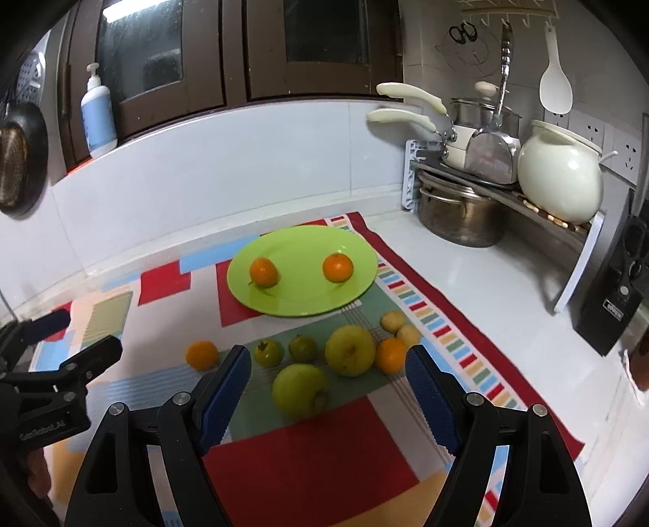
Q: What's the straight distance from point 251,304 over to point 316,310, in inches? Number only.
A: 3.2
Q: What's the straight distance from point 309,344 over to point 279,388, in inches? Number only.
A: 2.5
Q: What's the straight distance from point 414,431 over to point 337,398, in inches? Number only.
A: 3.1
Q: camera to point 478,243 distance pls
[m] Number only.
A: 0.409
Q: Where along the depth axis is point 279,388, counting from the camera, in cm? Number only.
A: 18.8
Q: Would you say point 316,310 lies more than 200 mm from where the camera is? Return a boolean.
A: true
